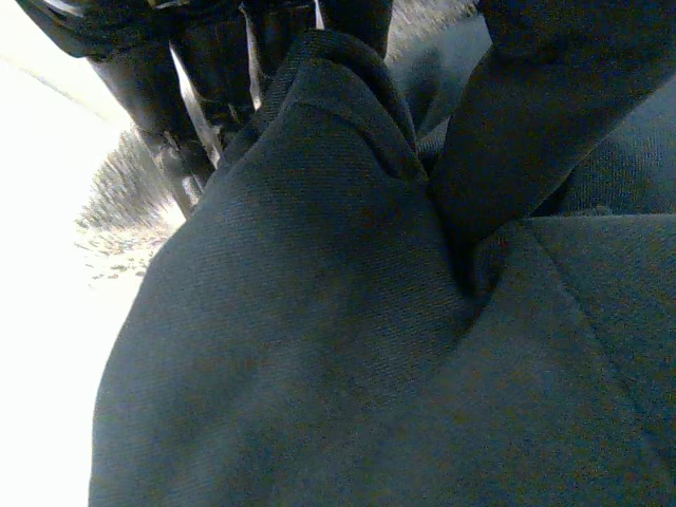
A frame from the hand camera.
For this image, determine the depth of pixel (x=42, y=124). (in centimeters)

45.7 cm

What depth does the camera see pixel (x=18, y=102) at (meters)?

0.452 m

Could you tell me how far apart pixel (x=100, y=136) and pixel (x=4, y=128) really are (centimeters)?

9.5 cm

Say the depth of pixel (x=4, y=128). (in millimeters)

430 mm

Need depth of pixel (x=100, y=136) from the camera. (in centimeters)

50.4 cm

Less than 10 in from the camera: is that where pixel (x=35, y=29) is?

no

